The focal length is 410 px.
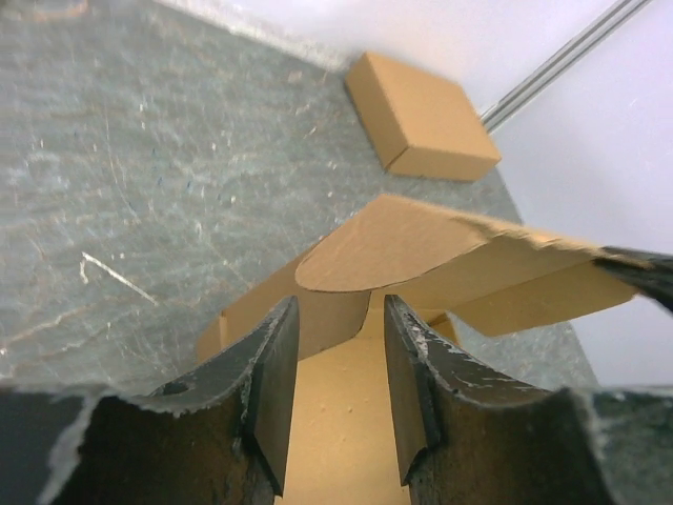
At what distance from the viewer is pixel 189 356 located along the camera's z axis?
331 millimetres

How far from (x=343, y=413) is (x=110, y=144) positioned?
33.2 centimetres

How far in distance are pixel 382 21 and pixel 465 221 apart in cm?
60.0

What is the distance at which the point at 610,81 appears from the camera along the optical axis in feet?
2.459

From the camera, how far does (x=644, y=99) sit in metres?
0.706

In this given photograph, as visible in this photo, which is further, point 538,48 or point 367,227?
point 538,48

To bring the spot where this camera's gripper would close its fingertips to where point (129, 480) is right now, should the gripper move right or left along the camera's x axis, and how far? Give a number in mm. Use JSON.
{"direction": "left", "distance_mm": 19}

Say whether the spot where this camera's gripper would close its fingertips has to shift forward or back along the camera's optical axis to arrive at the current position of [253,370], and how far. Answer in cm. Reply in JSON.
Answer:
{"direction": "back", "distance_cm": 6.5}

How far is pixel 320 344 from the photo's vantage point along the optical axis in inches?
7.46

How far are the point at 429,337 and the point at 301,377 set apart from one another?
295mm

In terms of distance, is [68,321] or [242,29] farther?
[242,29]

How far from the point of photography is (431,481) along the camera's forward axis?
2.84 inches

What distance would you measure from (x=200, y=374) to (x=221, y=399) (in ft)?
0.069

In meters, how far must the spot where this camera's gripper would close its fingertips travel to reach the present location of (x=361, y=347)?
0.295

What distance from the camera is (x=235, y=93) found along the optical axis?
512 millimetres

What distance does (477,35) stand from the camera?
27.94 inches

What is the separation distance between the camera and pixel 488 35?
28.23 inches

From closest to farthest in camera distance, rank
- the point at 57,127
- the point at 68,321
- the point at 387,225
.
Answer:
1. the point at 387,225
2. the point at 68,321
3. the point at 57,127

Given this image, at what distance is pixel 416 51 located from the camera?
702 millimetres

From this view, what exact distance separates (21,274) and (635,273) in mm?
398

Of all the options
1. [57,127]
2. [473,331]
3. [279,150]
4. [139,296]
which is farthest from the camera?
[473,331]

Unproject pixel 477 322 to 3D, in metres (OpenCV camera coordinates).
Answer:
(0.136, 0.071, 0.412)

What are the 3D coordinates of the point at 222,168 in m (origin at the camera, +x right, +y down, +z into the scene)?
(-0.130, -0.089, 0.443)

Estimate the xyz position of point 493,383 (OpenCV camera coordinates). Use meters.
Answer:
(0.027, 0.024, 0.074)

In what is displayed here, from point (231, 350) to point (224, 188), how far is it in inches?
14.23

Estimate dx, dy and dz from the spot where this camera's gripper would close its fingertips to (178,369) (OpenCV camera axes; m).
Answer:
(-0.128, 0.074, 0.173)

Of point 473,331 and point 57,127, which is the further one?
point 473,331
